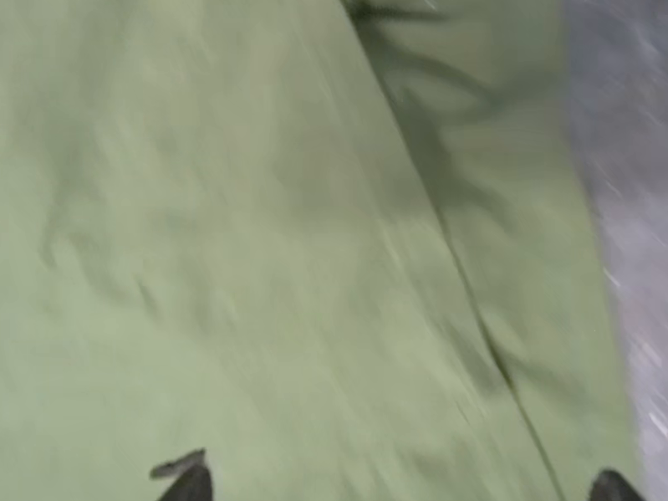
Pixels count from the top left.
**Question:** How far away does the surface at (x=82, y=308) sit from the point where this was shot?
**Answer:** roughly 0.262 metres

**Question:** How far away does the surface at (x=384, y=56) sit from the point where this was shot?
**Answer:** roughly 0.223 metres

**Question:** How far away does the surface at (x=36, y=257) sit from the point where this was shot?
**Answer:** roughly 0.267 metres

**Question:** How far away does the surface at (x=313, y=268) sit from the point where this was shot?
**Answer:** roughly 0.234 metres

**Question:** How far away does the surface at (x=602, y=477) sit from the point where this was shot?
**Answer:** roughly 0.089 metres

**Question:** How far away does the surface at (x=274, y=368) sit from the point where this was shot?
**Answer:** roughly 0.241 metres

